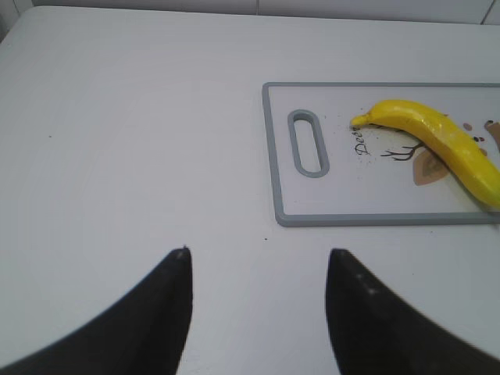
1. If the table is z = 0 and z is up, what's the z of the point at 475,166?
Roughly 3.6 cm
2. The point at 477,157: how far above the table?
Roughly 3.8 cm
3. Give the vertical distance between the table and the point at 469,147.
Roughly 3.8 cm
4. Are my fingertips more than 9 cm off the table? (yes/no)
Yes
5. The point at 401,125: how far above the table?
Roughly 2.1 cm
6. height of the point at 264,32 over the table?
Roughly 0.0 cm
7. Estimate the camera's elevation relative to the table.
Roughly 33.4 cm
